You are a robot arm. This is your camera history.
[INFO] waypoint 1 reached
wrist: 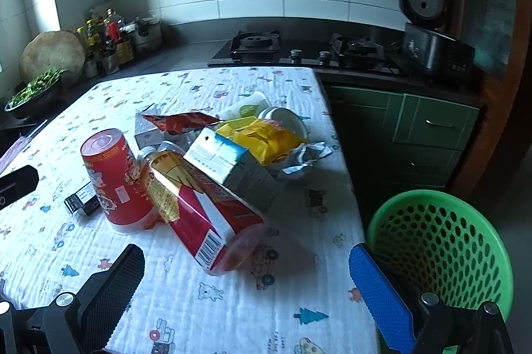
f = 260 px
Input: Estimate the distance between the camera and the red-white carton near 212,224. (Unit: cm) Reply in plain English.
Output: The camera sees the red-white carton near 212,224 at a depth of 21.3 cm.
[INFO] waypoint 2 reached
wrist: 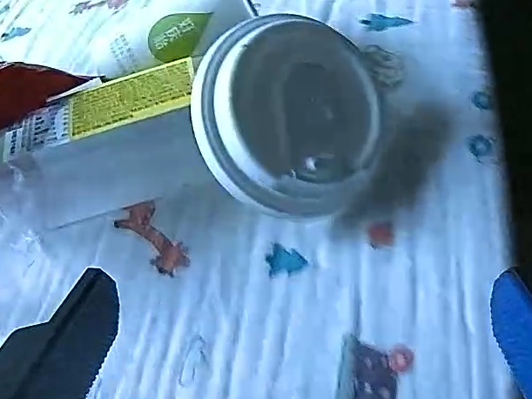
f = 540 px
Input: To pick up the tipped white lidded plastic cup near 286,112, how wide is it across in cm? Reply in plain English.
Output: The real width of the tipped white lidded plastic cup near 286,112 is roughly 8.4 cm.
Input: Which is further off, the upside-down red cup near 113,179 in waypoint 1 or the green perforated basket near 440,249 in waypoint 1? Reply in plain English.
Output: As for the upside-down red cup near 113,179 in waypoint 1 and the green perforated basket near 440,249 in waypoint 1, the farther away is the green perforated basket.
